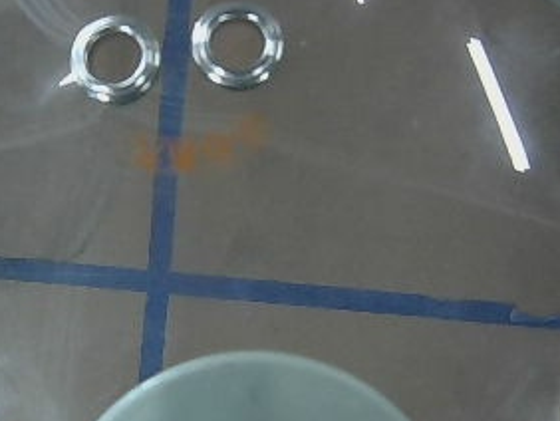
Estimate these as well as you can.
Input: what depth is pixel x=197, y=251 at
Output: 15.2 in
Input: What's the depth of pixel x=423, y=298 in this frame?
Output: 15.9 in
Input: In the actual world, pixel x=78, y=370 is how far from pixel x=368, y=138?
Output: 5.7 in
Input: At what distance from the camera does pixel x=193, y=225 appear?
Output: 14.8 in
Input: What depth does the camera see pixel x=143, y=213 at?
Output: 14.3 in
